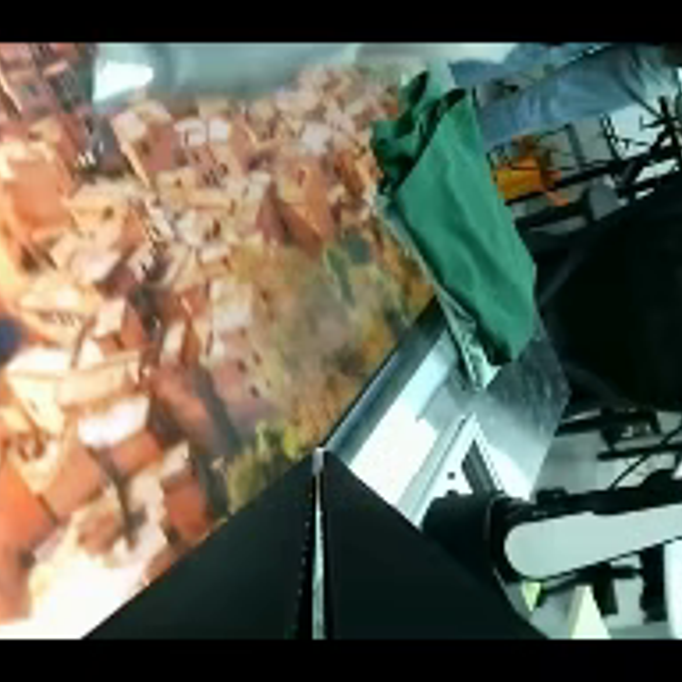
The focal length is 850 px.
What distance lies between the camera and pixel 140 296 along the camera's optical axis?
615mm

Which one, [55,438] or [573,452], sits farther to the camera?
[573,452]

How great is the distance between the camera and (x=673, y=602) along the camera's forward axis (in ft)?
5.204

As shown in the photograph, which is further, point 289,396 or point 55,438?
point 289,396

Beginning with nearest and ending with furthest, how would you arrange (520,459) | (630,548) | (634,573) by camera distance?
1. (630,548)
2. (520,459)
3. (634,573)

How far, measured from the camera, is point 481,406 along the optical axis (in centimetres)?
106.1

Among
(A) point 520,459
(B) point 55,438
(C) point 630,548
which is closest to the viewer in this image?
(B) point 55,438

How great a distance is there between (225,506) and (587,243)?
4.320 feet

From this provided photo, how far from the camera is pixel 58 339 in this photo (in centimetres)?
54.2

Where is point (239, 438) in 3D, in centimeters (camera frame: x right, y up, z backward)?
(-8.2, -7.9, -68.6)

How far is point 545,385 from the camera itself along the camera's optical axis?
125.1 cm

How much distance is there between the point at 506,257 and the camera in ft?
3.495

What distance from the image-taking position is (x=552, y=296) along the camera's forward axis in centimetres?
183.4

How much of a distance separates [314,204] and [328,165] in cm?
5.6

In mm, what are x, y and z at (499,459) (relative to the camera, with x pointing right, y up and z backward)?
(197, -149, -1071)

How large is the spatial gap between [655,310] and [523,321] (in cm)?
74.3

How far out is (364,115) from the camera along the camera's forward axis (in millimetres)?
936

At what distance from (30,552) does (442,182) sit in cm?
62.6

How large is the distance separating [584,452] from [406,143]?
2.597 meters

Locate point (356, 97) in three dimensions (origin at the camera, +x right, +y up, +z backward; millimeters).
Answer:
(17, 264, -931)

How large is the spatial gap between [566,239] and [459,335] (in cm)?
89.2

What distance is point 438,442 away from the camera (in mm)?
955

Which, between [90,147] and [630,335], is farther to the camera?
[630,335]
